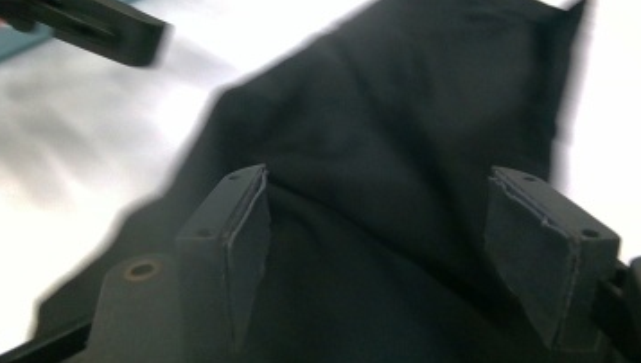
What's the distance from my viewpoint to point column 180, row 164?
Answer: approx. 20.6 cm
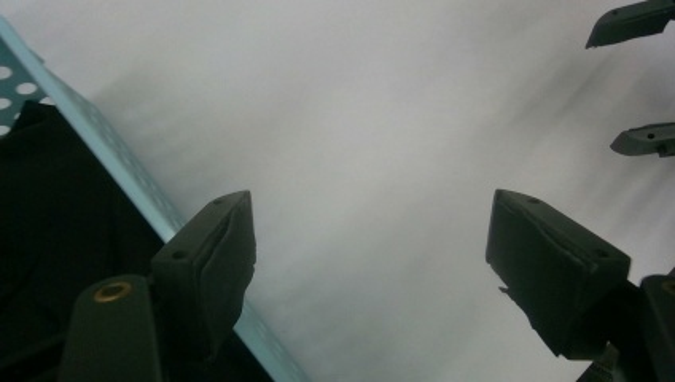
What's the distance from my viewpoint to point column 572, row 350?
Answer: approx. 7.0 cm
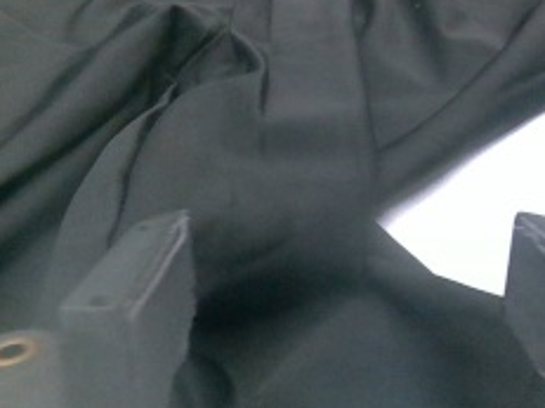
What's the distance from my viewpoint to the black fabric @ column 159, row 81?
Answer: approx. 20.2 cm
